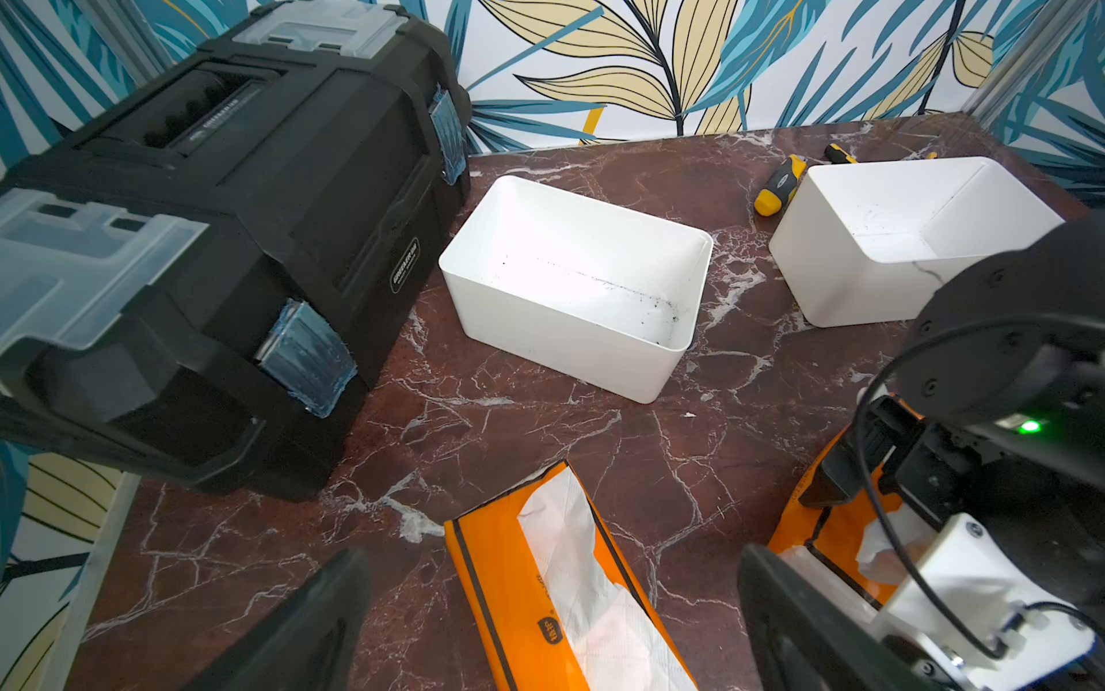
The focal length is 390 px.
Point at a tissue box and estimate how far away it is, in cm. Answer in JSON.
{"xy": [570, 627], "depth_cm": 20.4}
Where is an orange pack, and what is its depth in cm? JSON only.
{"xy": [531, 656], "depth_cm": 20.0}
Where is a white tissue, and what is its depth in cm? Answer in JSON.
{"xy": [623, 653], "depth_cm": 20.2}
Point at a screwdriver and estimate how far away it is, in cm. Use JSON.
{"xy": [780, 188], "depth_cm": 49.7}
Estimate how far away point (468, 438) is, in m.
0.342
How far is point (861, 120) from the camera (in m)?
0.658
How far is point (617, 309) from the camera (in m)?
0.418
